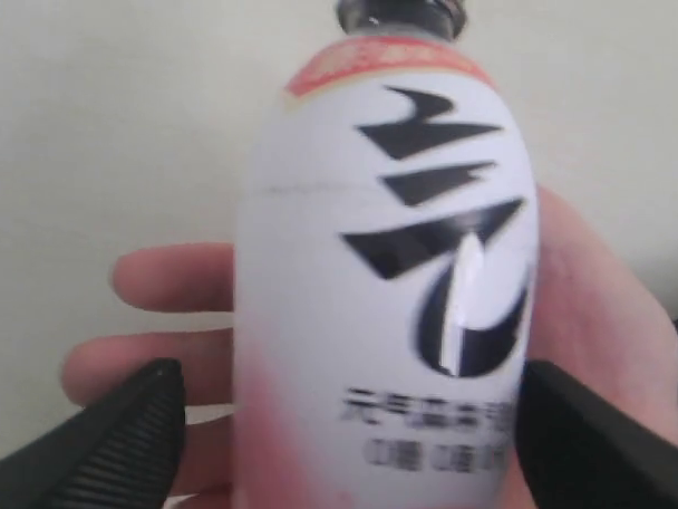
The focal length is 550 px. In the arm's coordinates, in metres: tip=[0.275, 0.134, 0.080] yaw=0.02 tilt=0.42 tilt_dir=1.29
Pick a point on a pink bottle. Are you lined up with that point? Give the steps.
Pink bottle: at (386, 280)
Where the gripper would land: (356, 400)
Offset right in the image: about -0.001 m
Offset up in the image: about 0.027 m
Image right, in the arm's axes = (cos(yaw), sin(yaw)) = (cos(0.02), sin(0.02)) = (1.000, 0.020)
Image up, in the arm's axes = (-sin(yaw), cos(yaw)) = (-0.020, 1.000)
Move = offset right * image right + offset up * image up = -0.001 * (1.000, 0.020) + 0.027 * (-0.020, 1.000) = (-0.002, 0.027) m
Target = tip + move = (0.275, 0.134) + (-0.002, 0.027) = (0.273, 0.161) m
Distance to move = sqrt((-0.002)^2 + 0.027^2) = 0.027 m
Lined up (within 0.02 m)? 0.027 >= 0.02, so no
